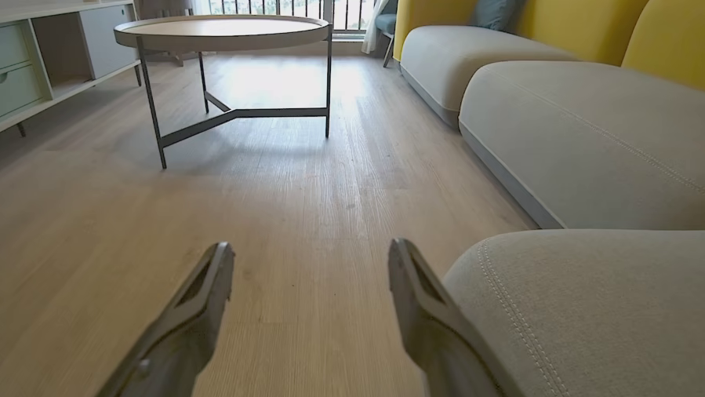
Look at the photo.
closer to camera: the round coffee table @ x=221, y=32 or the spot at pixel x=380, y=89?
the round coffee table @ x=221, y=32
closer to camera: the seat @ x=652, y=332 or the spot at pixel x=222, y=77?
the seat @ x=652, y=332
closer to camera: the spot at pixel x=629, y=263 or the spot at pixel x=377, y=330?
the spot at pixel x=629, y=263
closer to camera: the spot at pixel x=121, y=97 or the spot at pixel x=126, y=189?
the spot at pixel x=126, y=189
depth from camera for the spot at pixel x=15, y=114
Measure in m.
1.30 m
